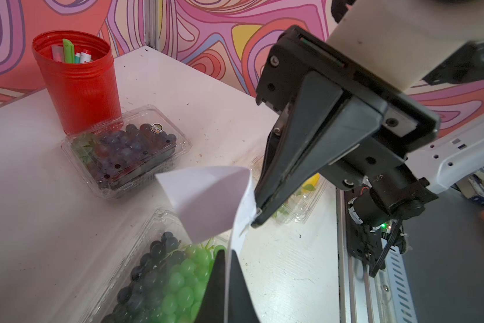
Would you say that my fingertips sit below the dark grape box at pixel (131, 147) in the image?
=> Yes.
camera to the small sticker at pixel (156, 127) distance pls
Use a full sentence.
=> The camera's distance to the small sticker at pixel (156, 127) comes out to 14.2 inches.
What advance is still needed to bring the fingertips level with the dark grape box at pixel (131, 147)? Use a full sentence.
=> Depth-wise, along the approach, the dark grape box at pixel (131, 147) lies in front of the fingers by 9.0 inches.
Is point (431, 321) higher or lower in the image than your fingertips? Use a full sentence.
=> In the image, point (431, 321) appears lower than the fingertips.
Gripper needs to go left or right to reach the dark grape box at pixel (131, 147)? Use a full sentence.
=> Relative to the gripper, the dark grape box at pixel (131, 147) is on the left.
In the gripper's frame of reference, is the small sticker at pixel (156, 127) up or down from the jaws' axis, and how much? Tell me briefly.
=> Move the gripper 1.6 inches down.
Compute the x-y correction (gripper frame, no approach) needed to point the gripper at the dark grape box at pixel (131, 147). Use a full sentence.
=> Move the gripper 6.1 inches to the left and 2.1 inches down.
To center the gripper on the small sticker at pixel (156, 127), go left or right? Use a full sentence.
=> To reach the small sticker at pixel (156, 127), the hand has to go left.
